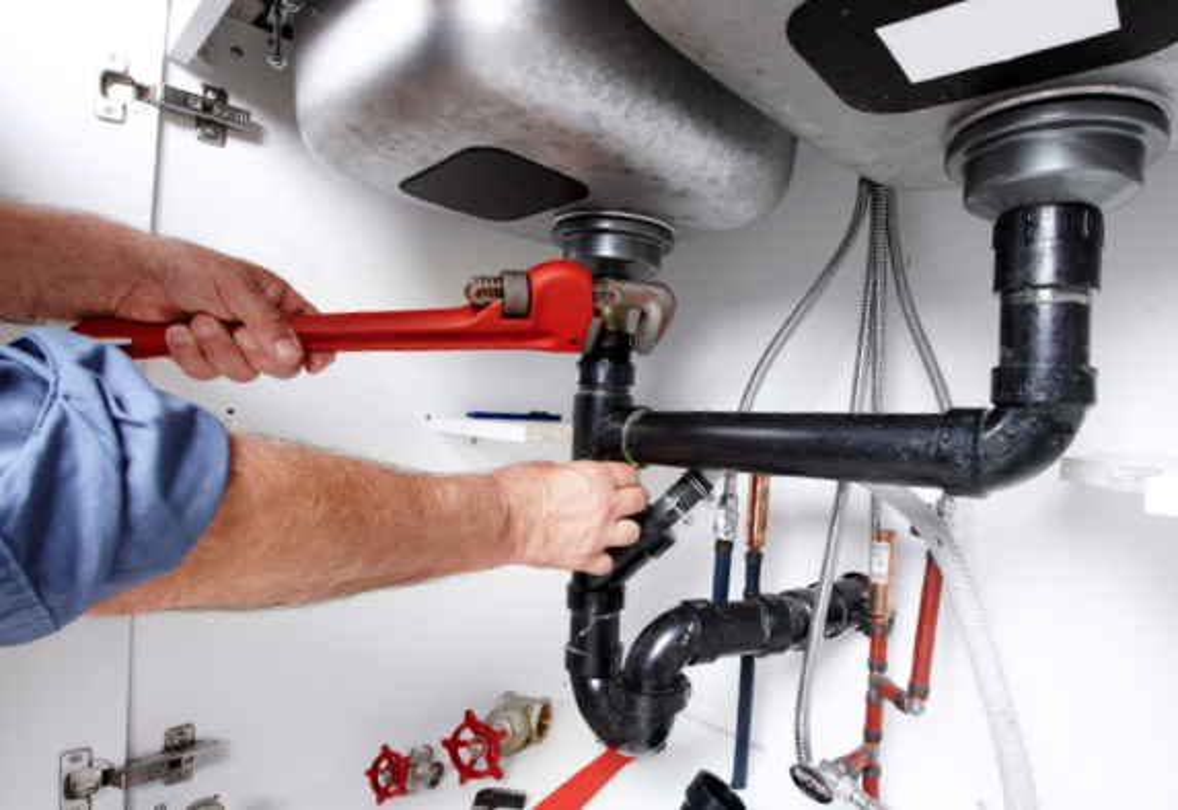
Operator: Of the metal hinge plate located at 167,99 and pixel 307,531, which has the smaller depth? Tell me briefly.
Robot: Going with pixel 307,531.
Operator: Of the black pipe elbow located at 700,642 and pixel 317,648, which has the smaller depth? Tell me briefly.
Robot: Going with the black pipe elbow located at 700,642.
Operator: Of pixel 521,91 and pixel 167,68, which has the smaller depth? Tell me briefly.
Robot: Going with pixel 521,91.
